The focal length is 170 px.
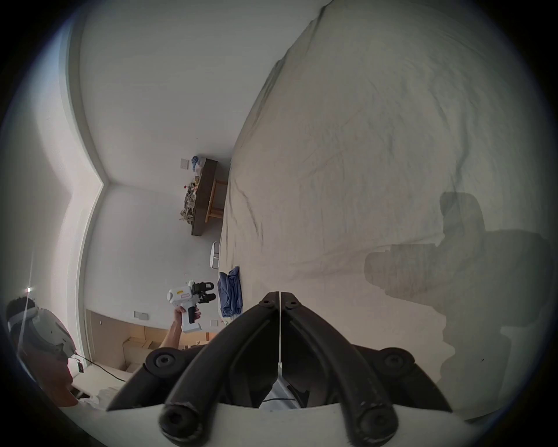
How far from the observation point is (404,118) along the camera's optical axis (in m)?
0.152

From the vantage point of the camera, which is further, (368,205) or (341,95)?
(341,95)

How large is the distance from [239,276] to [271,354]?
603 mm

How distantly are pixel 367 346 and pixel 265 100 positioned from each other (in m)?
1.127

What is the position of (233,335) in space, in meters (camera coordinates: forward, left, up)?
(0.061, 0.020, -0.049)

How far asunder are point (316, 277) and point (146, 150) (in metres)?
2.098

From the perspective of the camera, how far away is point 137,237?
183.1cm

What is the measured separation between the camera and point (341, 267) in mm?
228

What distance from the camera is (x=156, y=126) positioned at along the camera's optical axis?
1.119 meters

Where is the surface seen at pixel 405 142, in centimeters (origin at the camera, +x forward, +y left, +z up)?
(15.4, -16.2, 10.4)

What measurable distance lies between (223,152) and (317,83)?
1.470m

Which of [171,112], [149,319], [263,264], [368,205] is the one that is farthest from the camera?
[149,319]

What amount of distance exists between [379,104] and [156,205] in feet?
8.978

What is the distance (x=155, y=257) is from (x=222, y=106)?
2.106 m

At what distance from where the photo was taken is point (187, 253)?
6.953 feet

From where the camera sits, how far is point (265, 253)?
1.505ft

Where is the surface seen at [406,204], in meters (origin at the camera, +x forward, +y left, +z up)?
(0.154, -0.147, 0.023)

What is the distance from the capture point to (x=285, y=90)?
0.561 meters

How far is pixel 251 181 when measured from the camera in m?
0.695

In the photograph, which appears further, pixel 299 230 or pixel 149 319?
pixel 149 319

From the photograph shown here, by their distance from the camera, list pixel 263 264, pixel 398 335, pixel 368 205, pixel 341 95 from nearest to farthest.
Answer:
pixel 398 335
pixel 368 205
pixel 341 95
pixel 263 264

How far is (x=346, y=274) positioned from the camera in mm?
217
